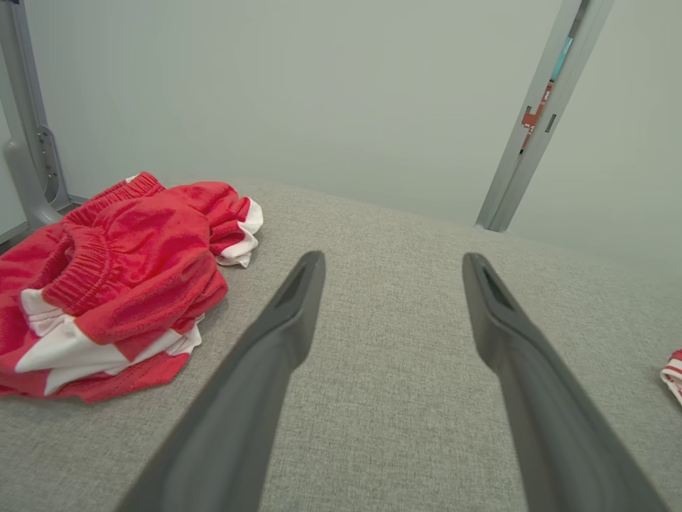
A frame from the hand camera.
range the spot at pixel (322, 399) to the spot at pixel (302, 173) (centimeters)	61.3
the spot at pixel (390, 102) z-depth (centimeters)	64.9
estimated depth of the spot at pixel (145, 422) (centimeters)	19.2
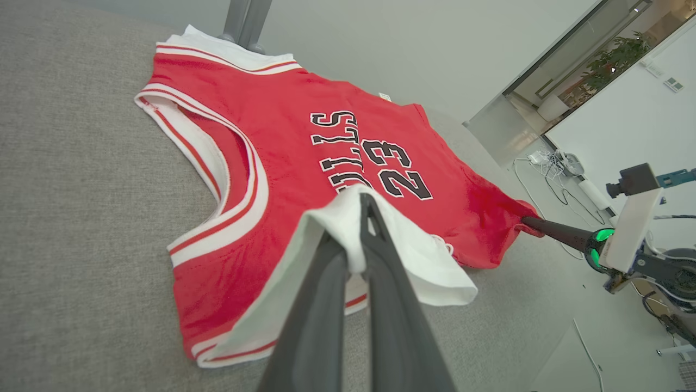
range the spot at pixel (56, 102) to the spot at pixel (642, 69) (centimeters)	410.9
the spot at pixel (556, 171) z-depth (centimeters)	254.1
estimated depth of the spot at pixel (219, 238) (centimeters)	16.0
